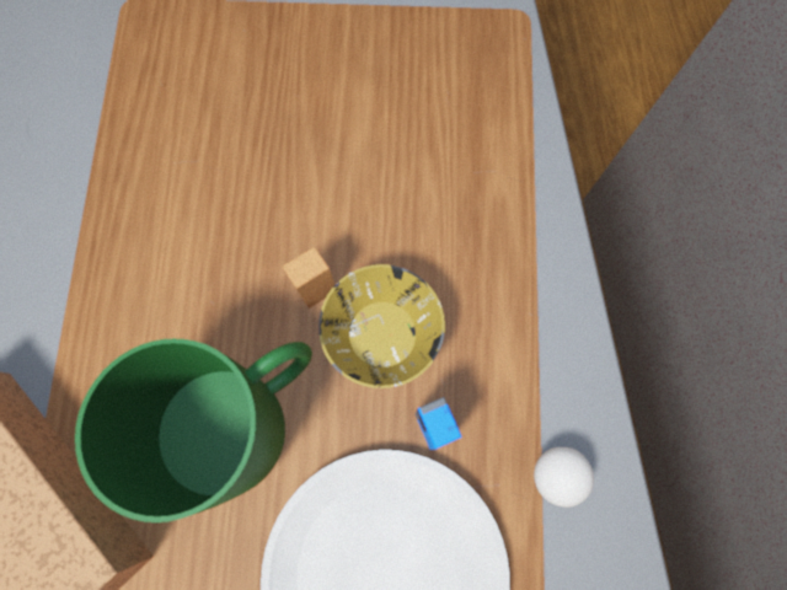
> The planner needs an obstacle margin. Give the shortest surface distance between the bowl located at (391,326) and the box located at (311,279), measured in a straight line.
6 millimeters
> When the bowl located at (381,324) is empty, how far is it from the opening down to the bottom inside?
34 millimeters
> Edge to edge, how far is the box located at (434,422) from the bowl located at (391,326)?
19 millimeters
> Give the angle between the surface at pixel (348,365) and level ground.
63°
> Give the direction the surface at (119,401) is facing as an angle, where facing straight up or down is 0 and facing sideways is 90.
89°
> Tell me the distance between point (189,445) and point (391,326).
164 millimeters
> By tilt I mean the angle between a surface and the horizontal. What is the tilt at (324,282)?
90°
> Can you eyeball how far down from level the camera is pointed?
75°
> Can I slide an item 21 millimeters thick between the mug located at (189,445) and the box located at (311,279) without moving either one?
yes
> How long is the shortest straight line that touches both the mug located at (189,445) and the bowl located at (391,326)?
9 millimeters
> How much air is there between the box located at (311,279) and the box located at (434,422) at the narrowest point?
108 millimeters
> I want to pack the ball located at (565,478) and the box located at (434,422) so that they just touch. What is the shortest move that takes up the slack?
57 millimeters
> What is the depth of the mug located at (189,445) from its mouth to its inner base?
102 millimeters
